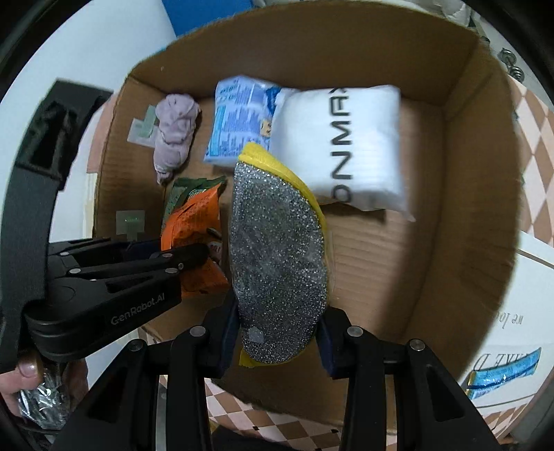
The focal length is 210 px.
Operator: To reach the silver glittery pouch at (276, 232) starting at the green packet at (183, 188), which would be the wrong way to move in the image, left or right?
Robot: left
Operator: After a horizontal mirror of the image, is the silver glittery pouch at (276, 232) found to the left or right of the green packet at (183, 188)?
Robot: left
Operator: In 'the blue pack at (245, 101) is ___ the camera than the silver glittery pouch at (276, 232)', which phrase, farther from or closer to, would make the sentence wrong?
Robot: closer to
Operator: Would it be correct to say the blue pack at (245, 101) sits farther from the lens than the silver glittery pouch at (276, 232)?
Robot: yes
